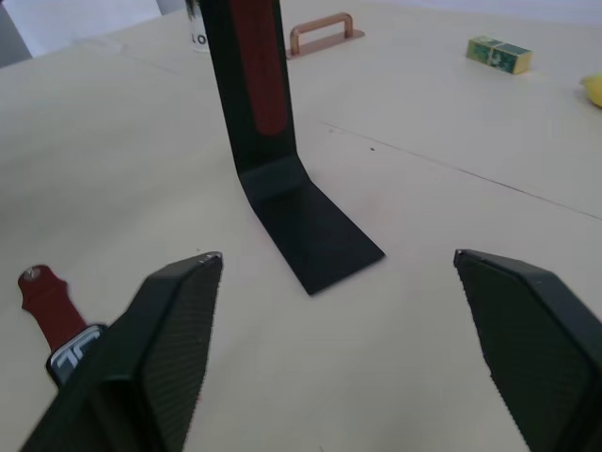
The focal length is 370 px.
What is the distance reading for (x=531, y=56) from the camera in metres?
0.392

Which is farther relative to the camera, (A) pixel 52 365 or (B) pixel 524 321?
(A) pixel 52 365

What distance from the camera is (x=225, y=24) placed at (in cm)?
20.5

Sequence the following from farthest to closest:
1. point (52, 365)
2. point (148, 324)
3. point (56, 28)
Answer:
1. point (56, 28)
2. point (52, 365)
3. point (148, 324)

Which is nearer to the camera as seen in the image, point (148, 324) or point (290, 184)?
point (148, 324)

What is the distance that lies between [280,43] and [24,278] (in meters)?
0.221

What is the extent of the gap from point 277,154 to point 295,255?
0.089 metres

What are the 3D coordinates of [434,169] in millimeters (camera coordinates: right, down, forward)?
(102, -42, 280)

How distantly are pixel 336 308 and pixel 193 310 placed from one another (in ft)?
0.426

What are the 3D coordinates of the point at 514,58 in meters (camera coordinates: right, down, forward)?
(0.227, -0.175, 0.384)

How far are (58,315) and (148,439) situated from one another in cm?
18.9

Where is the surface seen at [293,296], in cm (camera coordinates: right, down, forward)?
(-0.4, 4.0, 20.7)

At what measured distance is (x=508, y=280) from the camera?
0.076 metres

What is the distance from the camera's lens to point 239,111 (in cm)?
24.5

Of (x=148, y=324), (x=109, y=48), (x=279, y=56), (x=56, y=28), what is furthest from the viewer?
(x=56, y=28)

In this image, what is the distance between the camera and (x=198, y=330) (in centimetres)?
8.0

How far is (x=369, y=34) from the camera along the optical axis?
533 millimetres

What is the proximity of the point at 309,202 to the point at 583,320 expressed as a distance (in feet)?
0.678

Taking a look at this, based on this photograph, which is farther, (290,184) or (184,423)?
(290,184)

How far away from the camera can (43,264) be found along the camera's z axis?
0.804 feet

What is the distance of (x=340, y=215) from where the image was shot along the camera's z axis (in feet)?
0.817

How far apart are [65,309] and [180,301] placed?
18.6 cm

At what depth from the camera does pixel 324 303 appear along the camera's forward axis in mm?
201
